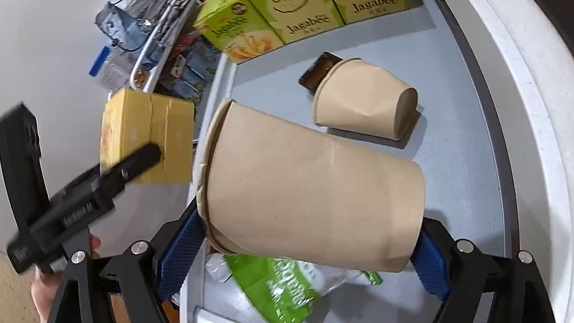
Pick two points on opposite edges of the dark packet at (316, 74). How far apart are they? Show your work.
True size ≈ 5.7 cm
Edges: (305, 88), (334, 54)
Apparent size = √((334 - 305)² + (88 - 54)²) = 45 px
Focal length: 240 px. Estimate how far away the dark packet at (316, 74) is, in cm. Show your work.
Distance from the camera = focal length · true size / apparent size = 240 · 5.7 / 45 = 30.4 cm
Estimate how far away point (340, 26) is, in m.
0.339
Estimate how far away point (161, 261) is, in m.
0.063
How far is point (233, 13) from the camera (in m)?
0.317
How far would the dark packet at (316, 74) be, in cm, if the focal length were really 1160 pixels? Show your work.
Distance from the camera = focal length · true size / apparent size = 1160 · 5.7 / 45 = 146.9 cm
